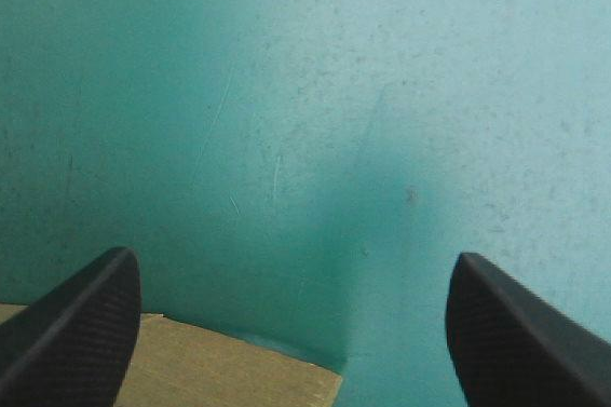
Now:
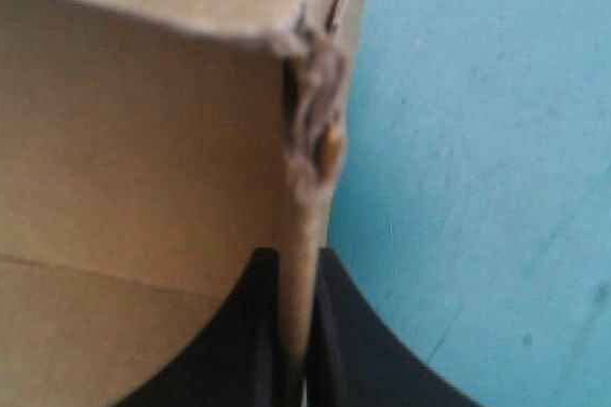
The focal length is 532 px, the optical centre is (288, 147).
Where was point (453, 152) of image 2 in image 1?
[260, 134]
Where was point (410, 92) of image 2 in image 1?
[212, 100]
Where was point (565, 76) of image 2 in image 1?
[318, 44]
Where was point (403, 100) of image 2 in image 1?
[209, 109]
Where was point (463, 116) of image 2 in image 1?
[257, 103]
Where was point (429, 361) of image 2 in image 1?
[300, 304]
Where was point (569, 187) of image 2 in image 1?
[353, 127]
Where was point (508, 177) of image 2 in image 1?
[307, 137]
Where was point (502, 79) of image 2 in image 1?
[274, 64]
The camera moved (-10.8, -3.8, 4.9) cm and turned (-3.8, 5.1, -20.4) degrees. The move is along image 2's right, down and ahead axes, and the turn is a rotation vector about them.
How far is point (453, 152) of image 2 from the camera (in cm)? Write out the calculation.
Same point in image 1: (260, 134)
Lens distortion: small
Corrected for the turn = (260, 134) rotated by (3.8, -5.1, 20.4) degrees = (226, 82)
Shift in x = 226 - 453 = -227 px
Pixels from centre = 226 - 288 = -62 px
Depth = (focal length * move right - pixels from centre * move ahead) / shift = (532 * (-10.8) - (-62) * 4.9) / (-227) = (-5745.6 - (-303.8)) / (-227) = -5441.8 / (-227) = 24.0 cm
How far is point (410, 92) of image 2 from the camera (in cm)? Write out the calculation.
Same point in image 1: (212, 100)
Lens distortion: small
Corrected for the turn = (212, 100) rotated by (3.8, -5.1, 20.4) degrees = (191, 31)
Shift in x = 191 - 410 = -219 px
Pixels from centre = 191 - 288 = -97 px
Depth = (focal length * move right - pixels from centre * move ahead) / shift = (532 * (-10.8) - (-97) * 4.9) / (-219) = (-5745.6 - (-475.3)) / (-219) = -5270.3 / (-219) = 24.1 cm
